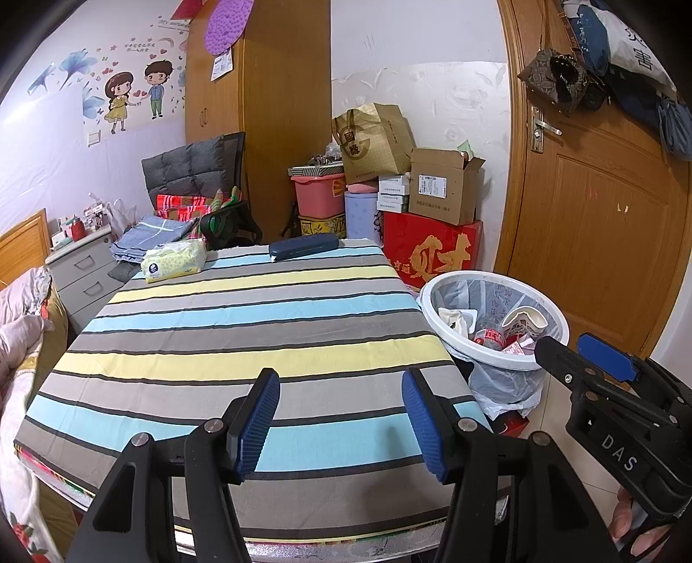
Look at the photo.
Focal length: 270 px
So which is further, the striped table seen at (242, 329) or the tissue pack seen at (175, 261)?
The tissue pack
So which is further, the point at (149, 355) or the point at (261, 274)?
The point at (261, 274)
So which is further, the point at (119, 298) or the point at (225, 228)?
The point at (225, 228)
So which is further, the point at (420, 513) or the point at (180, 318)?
The point at (180, 318)
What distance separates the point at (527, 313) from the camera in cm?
32.9 centimeters
